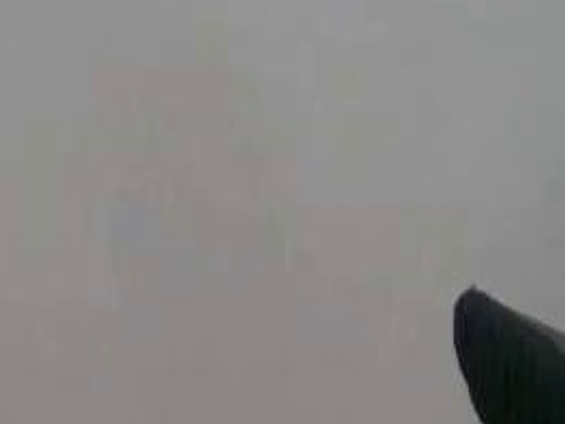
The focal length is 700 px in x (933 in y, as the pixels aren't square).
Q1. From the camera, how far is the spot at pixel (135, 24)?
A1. Around 44.4 cm

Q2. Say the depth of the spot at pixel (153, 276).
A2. Around 44.5 cm

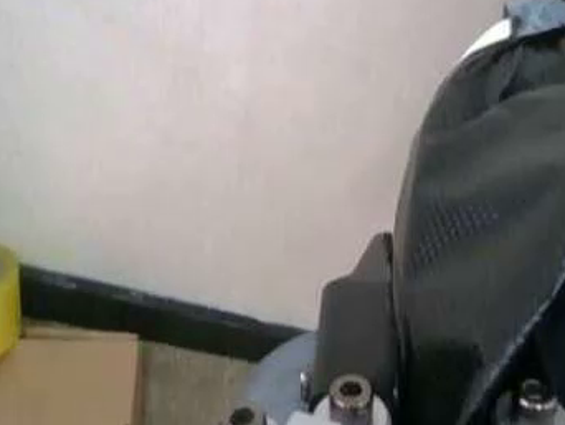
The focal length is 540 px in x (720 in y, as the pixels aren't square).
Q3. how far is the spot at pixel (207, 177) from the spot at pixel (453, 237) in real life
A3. Around 36.3 cm

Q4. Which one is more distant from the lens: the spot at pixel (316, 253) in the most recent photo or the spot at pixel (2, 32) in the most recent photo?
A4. The spot at pixel (316, 253) in the most recent photo

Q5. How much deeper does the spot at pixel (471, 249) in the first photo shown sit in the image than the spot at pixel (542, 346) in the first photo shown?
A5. Around 34.6 cm

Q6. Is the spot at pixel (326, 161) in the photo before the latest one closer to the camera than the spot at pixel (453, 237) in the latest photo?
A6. No

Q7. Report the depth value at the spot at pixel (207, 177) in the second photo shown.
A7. Around 45.4 cm

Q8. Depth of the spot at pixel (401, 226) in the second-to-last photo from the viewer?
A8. Around 45.6 cm

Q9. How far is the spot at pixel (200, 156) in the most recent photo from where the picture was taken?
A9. Around 44.4 cm

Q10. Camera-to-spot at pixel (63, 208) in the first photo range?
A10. Around 44.1 cm

